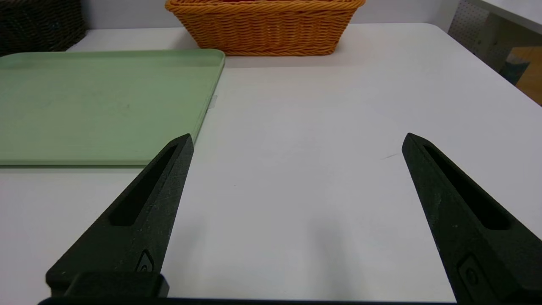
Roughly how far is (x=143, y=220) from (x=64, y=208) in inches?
8.51

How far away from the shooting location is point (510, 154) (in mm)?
265

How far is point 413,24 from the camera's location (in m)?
0.56

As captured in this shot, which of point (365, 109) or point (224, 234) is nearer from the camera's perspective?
point (224, 234)

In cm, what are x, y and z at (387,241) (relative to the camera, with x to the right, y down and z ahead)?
(8.4, 6.4, 20.2)

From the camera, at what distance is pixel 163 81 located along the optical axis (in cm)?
39.4

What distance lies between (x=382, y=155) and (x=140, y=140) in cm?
25.4

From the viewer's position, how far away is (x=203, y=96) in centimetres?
36.2

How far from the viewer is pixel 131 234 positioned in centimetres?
6.9

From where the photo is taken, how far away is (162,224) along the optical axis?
0.285 ft

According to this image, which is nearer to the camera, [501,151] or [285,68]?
[501,151]

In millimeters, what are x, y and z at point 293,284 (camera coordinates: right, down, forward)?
(13, 86, 181)

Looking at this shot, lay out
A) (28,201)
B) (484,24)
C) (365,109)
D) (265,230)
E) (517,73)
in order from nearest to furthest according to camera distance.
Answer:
1. (265,230)
2. (28,201)
3. (365,109)
4. (484,24)
5. (517,73)

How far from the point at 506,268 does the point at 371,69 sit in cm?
39.2

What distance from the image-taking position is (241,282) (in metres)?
0.18

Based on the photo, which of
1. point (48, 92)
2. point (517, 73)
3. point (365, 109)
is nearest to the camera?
point (365, 109)

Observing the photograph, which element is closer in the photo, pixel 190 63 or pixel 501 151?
pixel 501 151

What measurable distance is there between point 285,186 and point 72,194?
0.19 meters

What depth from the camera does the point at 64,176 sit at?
0.854ft

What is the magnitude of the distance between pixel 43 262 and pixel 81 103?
232mm

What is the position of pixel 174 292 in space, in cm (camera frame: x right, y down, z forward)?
(-6.5, 9.1, 17.9)

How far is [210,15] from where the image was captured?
38.9 centimetres

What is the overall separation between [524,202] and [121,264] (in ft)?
0.95
